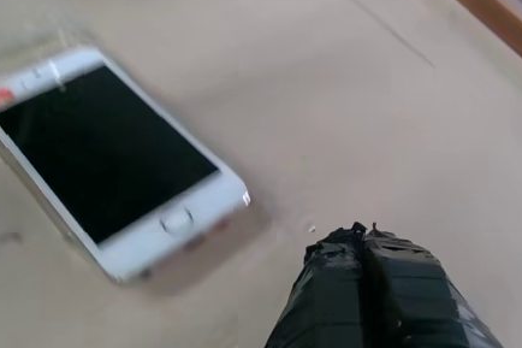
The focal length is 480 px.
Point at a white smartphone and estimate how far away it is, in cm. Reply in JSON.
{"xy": [159, 206], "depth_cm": 16.4}
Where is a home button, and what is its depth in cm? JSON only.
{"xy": [177, 222], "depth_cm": 16.1}
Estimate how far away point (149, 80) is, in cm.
19.7
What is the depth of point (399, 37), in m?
0.231
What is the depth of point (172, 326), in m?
0.143
